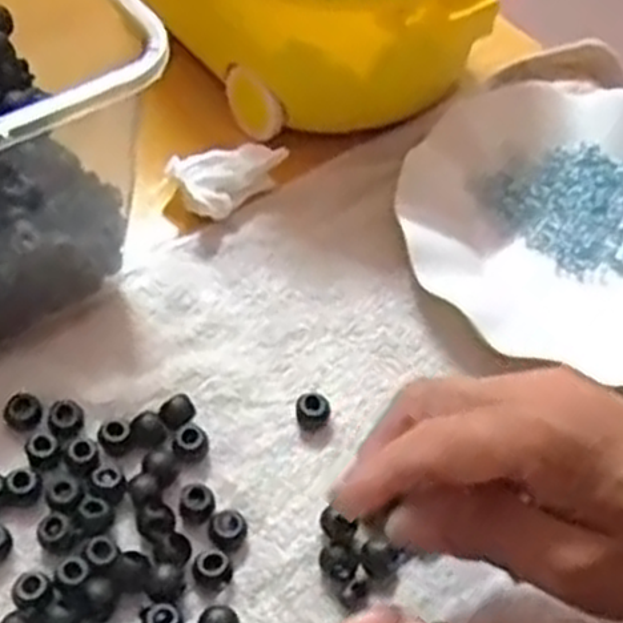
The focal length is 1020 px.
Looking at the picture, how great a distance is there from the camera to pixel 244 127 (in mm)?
553

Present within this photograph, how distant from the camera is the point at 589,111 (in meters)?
0.552

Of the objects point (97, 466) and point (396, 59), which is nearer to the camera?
point (97, 466)

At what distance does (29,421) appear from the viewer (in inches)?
16.48

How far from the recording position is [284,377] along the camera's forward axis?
455mm

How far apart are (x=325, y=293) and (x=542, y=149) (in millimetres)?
145

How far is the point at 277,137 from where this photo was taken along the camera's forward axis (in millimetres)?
543

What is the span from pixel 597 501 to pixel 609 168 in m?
0.263

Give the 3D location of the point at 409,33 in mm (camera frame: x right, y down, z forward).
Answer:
(44, -126, 474)

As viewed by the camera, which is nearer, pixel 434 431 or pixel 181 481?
pixel 434 431

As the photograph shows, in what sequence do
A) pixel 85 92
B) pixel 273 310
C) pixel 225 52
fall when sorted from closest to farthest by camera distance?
1. pixel 85 92
2. pixel 273 310
3. pixel 225 52

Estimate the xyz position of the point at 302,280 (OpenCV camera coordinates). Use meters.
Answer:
(-0.004, -0.015, 0.489)

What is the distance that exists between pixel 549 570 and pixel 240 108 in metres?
0.316

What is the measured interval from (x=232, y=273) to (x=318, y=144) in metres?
0.103

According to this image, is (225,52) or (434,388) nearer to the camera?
(434,388)

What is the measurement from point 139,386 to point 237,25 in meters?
0.189

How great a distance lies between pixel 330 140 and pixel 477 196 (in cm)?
8.4

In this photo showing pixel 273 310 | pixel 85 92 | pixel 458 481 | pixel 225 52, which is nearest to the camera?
pixel 458 481

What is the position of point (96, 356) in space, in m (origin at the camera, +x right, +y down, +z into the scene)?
(-0.100, 0.021, 0.468)

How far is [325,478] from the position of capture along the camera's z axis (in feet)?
1.373

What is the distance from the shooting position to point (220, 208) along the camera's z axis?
49.5cm

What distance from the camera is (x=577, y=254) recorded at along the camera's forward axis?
50.5 centimetres

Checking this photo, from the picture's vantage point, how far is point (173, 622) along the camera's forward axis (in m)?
0.369
